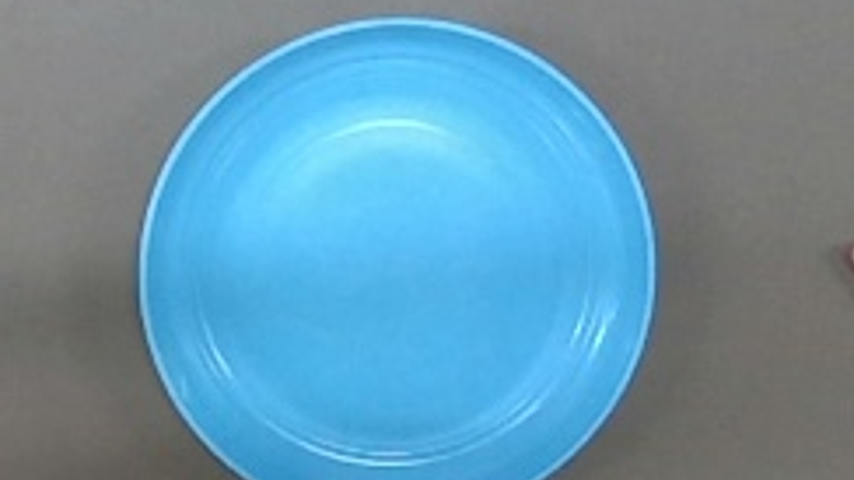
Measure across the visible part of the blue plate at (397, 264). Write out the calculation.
Real span: about 19.7 cm
Edge pixels: (141, 271), (652, 271)
Apparent span = 652 - 141 = 511 px
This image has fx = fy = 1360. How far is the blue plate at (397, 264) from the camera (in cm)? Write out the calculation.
Distance = focal length * real span / apparent span = 1360 * 19.7 / 511 = 52.4 cm
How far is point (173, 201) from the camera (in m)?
0.52
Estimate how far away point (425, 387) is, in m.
0.55
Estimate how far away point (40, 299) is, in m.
0.55
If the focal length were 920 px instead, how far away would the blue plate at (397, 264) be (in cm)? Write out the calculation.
Distance = focal length * real span / apparent span = 920 * 19.7 / 511 = 35.5 cm
